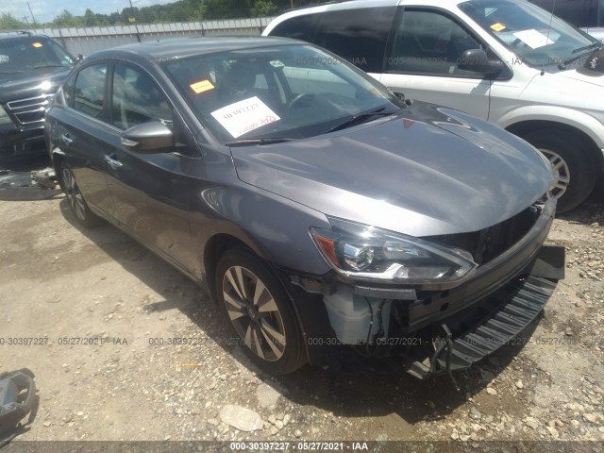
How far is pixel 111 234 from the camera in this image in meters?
4.37

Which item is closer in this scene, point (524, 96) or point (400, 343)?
point (400, 343)

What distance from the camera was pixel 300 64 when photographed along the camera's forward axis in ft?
10.4

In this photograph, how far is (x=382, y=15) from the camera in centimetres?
444

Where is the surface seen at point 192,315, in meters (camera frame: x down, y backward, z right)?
(0.61, -3.01, -0.75)

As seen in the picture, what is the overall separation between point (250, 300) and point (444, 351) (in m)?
0.98

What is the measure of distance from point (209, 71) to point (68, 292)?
208 centimetres

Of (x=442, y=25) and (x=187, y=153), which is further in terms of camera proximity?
(x=442, y=25)

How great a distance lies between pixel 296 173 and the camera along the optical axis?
208cm

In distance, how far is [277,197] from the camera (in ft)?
6.57

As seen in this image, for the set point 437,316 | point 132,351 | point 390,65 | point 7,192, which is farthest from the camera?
point 7,192

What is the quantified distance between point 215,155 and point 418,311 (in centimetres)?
127

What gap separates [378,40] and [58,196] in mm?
4224

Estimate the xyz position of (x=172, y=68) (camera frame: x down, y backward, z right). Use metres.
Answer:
(-0.96, -2.69, -0.79)

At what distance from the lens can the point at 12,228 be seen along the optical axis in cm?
473

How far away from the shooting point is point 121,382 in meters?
2.54

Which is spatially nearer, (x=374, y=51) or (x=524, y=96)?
(x=524, y=96)

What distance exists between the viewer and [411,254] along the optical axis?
5.84 feet

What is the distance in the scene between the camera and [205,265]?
101 inches

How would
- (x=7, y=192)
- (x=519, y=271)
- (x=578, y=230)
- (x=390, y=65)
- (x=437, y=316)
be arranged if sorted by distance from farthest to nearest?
(x=7, y=192) > (x=390, y=65) > (x=578, y=230) > (x=519, y=271) > (x=437, y=316)

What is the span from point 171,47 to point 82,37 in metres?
16.7

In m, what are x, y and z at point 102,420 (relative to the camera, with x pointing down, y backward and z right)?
(1.01, -2.31, -1.04)

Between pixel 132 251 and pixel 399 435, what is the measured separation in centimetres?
287
